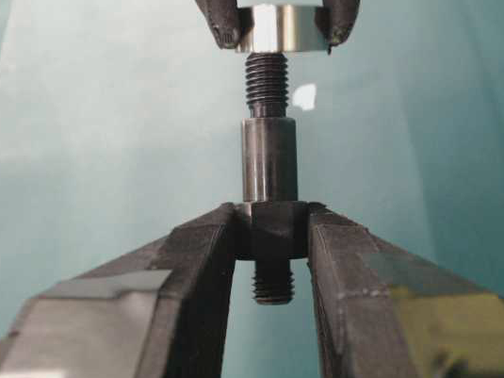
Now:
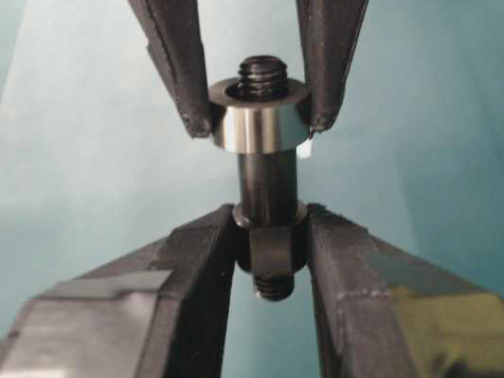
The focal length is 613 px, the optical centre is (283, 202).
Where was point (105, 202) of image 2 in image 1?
[110, 157]
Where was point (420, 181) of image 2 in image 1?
[419, 136]
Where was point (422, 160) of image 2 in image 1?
[421, 116]
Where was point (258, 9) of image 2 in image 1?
out of view
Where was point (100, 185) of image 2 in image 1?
[104, 140]
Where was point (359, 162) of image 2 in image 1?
[359, 118]
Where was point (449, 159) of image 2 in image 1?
[448, 115]
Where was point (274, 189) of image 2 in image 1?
moved
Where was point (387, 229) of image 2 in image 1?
[386, 183]
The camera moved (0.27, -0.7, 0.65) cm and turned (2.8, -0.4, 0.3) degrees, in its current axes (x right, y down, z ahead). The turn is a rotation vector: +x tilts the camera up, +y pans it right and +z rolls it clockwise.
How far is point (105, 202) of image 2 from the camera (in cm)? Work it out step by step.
In image 1: (110, 157)
Lens distortion: small
Without the rotation = (110, 157) rotated by (-2.8, 0.4, -0.3) degrees = (115, 188)
Shift in y = 188 − 202 = -14 px
Pixels from centre = 188 − 202 = -14 px
Depth = (focal length × move down − pixels from centre × move ahead) ÷ shift = (613 × (-0.7) − (-14) × 0.65) ÷ (-14) = (-429.1 − (-9.1)) ÷ (-14) = -420 ÷ (-14) = 30.0 cm
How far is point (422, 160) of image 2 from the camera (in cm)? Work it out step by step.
In image 1: (421, 116)
Lens distortion: small
Without the rotation = (421, 116) rotated by (-2.8, 0.4, -0.3) degrees = (424, 146)
Shift in y = 146 − 160 = -14 px
Pixels from centre = 146 − 202 = -56 px
Depth = (focal length × move down − pixels from centre × move ahead) ÷ shift = (613 × (-0.7) − (-56) × 0.65) ÷ (-14) = (-429.1 − (-36.4)) ÷ (-14) = -392.7 ÷ (-14) = 28.1 cm
